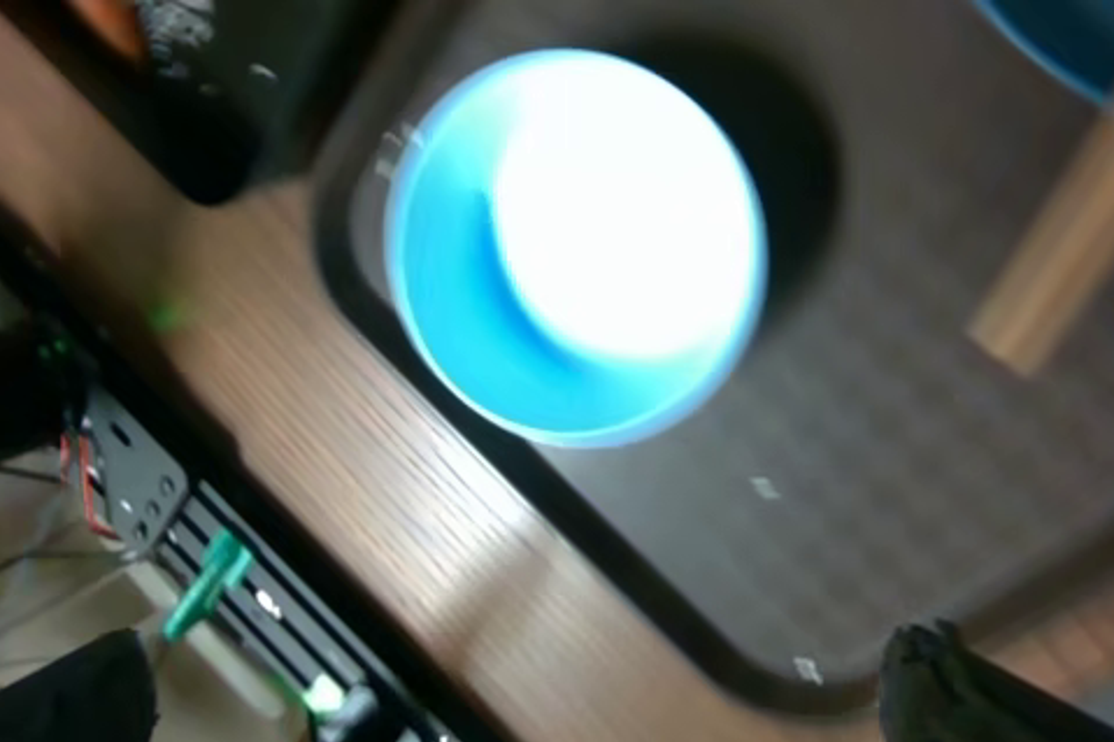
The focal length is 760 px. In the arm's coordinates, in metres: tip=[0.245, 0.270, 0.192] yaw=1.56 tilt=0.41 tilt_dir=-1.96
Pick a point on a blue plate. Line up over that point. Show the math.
Blue plate: at (1082, 36)
Spot straight below the gripper: (691, 398)
Offset right in the picture ≈ 0.091 m
Offset up in the picture ≈ 0.102 m
Picture right, in the arm's axes = (cos(yaw), sin(yaw)) = (cos(1.56), sin(1.56)) = (0.011, 1.000)
Picture up, in the arm's axes = (-sin(yaw), cos(yaw)) = (-1.000, 0.011)
Move = offset right × picture right + offset up × picture up = 0.091 × (0.011, 1.000) + 0.102 × (-1.000, 0.011) = (-0.101, 0.092) m
Target = tip + move = (0.245, 0.270) + (-0.101, 0.092) = (0.144, 0.362) m
Length of the move = √((-0.101)² + 0.092²) = 0.137 m
Lined up before moving (within 0.02 m)? 0.137 ≥ 0.02, so no
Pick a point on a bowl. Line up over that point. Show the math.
Bowl: at (577, 222)
Spot straight below the gripper: (691, 398)
Offset right in the picture ≈ -0.052 m
Offset up in the picture ≈ 0.051 m
Picture right, in the arm's axes = (cos(yaw), sin(yaw)) = (cos(1.56), sin(1.56)) = (0.011, 1.000)
Picture up, in the arm's axes = (-sin(yaw), cos(yaw)) = (-1.000, 0.011)
Move = offset right × picture right + offset up × picture up = -0.052 × (0.011, 1.000) + 0.051 × (-1.000, 0.011) = (-0.052, -0.051) m
Target = tip + move = (0.245, 0.270) + (-0.052, -0.051) = (0.193, 0.219) m
Length of the move = √((-0.052)² + (-0.051)²) = 0.073 m
Lined up before moving (within 0.02 m)? 0.073 ≥ 0.02, so no
